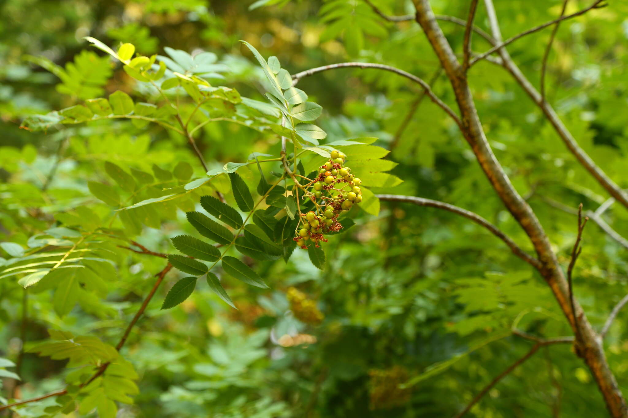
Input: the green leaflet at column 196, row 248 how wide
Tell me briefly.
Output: Looks like 15mm.
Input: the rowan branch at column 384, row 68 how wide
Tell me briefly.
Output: Looks like 5mm.
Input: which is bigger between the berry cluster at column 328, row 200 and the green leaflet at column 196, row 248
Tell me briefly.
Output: The berry cluster is physically larger.
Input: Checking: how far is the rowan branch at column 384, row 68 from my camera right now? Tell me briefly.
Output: The rowan branch at column 384, row 68 sits about 523mm away.
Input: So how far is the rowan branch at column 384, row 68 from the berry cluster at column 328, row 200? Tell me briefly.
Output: Around 164mm, point to point.
